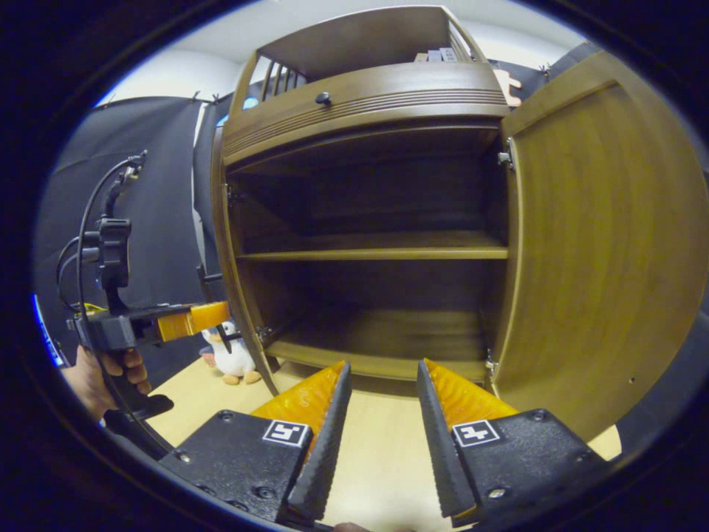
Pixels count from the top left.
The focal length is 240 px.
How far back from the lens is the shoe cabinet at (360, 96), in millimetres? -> 274
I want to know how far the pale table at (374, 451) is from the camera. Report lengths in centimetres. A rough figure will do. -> 33
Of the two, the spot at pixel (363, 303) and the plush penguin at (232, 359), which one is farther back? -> spot at pixel (363, 303)
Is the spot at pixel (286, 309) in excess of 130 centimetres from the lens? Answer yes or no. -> no
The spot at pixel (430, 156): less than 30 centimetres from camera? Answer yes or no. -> no
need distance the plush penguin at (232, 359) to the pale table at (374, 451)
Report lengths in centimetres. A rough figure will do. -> 45
